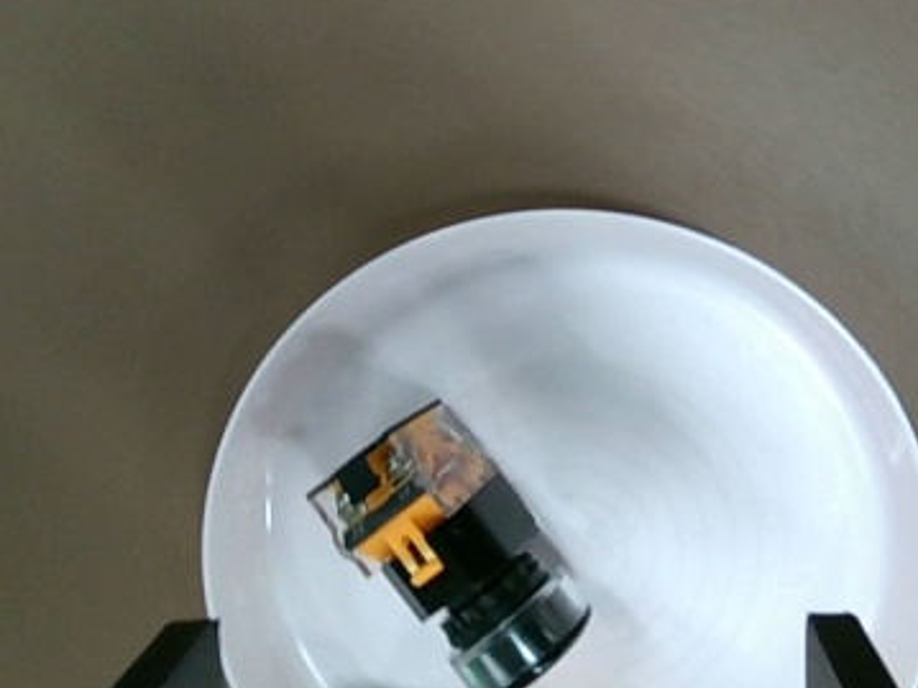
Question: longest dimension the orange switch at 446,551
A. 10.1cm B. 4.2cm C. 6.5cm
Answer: C

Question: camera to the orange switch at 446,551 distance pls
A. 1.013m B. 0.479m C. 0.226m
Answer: C

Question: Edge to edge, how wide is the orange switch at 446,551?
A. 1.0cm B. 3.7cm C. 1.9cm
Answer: B

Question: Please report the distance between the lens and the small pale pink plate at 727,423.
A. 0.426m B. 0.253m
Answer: B

